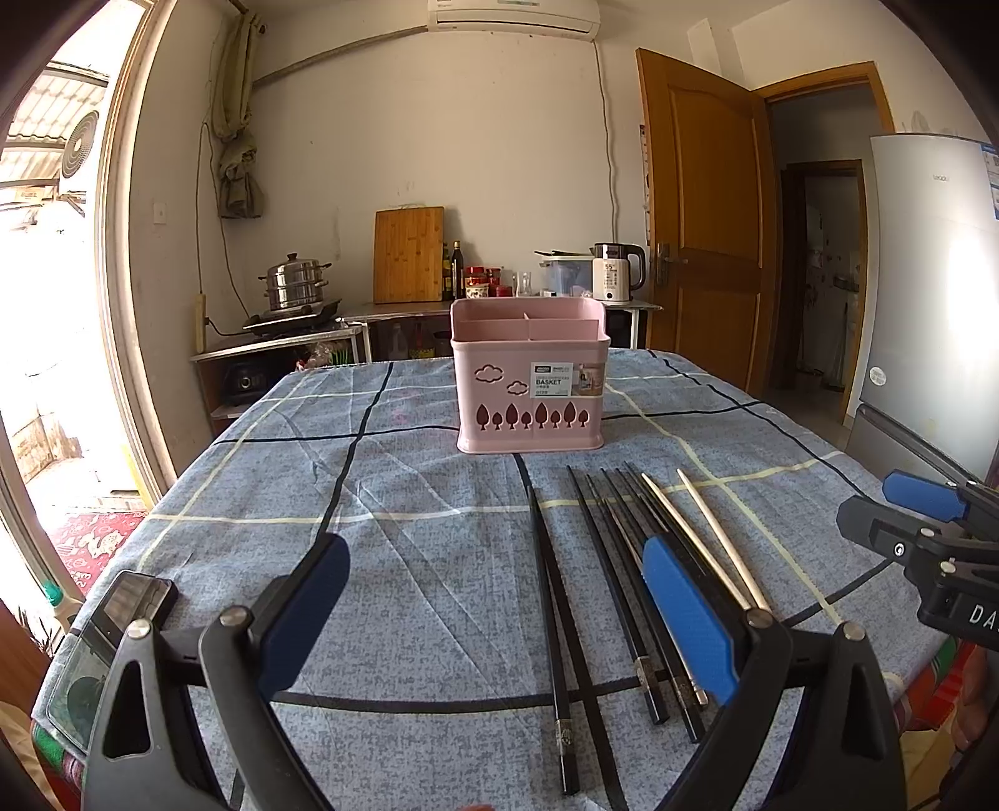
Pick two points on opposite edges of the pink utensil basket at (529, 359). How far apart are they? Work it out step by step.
Actual size ≈ 13.8 cm
Opposite edges: (456, 376), (604, 373)
Size in the image = √((604 − 456)² + (376 − 373)²) = 148 px
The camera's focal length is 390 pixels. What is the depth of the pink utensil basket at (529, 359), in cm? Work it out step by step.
Depth = focal length × actual size / size in the image = 390 × 13.8 / 148 = 36.4 cm
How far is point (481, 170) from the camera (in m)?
1.47
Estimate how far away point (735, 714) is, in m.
0.04
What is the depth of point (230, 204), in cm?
121.7
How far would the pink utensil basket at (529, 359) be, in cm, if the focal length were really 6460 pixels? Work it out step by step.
Depth = focal length × actual size / size in the image = 6460 × 13.8 / 148 = 602.4 cm
